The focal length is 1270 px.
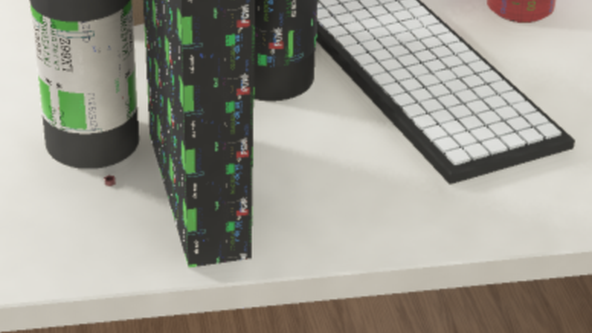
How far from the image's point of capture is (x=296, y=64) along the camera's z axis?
1215 mm

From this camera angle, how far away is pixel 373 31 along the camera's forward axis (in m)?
1.30

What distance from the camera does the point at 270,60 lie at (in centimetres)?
120.2

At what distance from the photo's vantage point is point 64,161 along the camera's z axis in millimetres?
1139

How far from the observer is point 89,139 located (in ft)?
3.67

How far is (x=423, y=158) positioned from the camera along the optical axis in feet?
3.83

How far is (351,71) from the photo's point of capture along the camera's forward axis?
125.7 centimetres

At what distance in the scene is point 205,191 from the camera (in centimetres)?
99.5

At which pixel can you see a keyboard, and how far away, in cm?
[429,78], 124.0 cm
